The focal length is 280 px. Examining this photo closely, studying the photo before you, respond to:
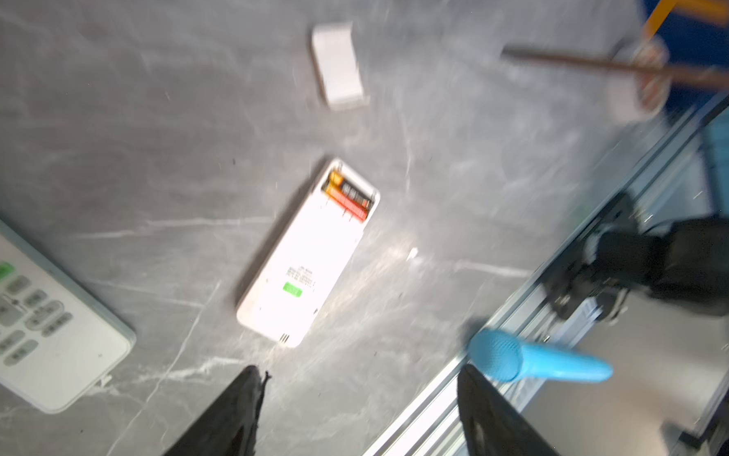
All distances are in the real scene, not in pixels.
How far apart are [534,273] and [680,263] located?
0.394 feet

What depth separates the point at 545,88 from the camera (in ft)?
1.065

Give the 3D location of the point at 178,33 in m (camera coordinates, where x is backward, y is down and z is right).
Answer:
(-0.184, -0.124, -0.126)

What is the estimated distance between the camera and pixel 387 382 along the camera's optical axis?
0.273m

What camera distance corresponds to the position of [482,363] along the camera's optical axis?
283mm

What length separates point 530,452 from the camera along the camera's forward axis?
2.45 inches

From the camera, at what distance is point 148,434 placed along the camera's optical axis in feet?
0.649

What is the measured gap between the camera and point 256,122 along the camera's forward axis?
0.681 feet

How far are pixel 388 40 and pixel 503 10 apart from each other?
147mm

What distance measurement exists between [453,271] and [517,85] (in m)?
0.206

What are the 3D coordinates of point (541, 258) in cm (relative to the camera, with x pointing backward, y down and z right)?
(-34.6, 3.6, 22.0)

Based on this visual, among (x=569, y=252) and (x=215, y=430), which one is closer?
(x=215, y=430)

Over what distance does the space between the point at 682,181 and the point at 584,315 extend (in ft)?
0.974

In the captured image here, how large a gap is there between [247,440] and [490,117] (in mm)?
321

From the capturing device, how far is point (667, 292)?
28.2cm

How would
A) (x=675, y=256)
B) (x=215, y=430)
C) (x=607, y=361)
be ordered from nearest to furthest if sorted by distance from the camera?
(x=215, y=430) → (x=675, y=256) → (x=607, y=361)

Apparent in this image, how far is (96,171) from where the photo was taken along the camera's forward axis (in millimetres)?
173

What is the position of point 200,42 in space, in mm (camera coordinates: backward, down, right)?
(-189, -121, -115)

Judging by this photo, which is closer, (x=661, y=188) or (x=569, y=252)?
(x=569, y=252)

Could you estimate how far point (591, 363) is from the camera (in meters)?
0.359

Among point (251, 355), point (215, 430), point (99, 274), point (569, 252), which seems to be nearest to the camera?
point (215, 430)

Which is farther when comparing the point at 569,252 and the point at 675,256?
the point at 569,252

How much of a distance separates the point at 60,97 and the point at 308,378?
252 mm
